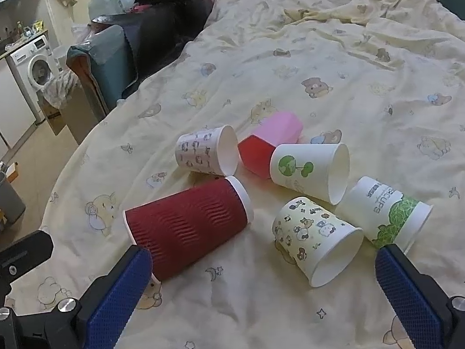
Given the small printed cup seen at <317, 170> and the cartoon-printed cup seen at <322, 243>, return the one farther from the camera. small printed cup
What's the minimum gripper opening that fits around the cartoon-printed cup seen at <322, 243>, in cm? 5.6
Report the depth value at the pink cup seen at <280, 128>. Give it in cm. 36.9
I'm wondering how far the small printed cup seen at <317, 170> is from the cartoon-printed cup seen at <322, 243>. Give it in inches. 3.6
